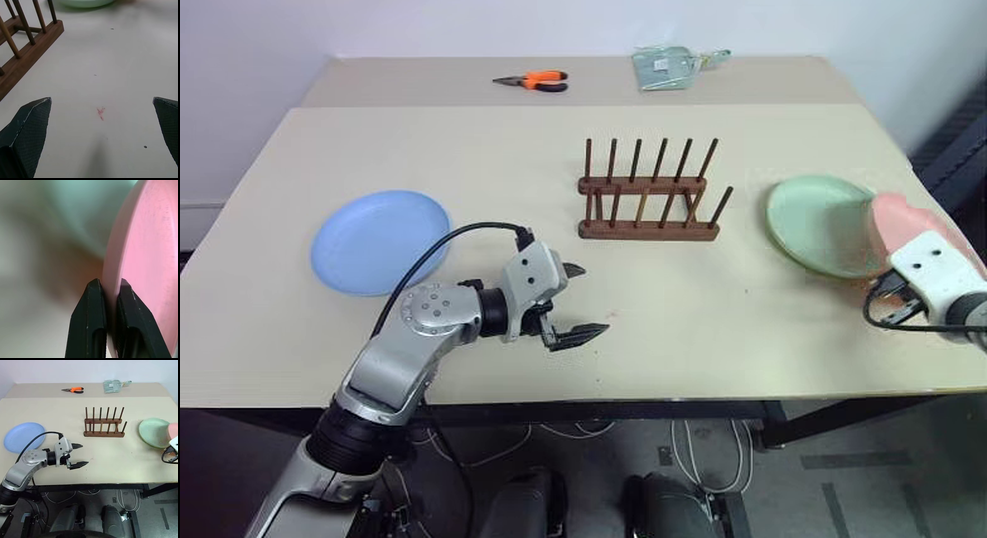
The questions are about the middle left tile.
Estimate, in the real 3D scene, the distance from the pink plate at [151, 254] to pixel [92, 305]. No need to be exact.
12 cm

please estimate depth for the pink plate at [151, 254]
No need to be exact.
16 cm

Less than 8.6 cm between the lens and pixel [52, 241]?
no

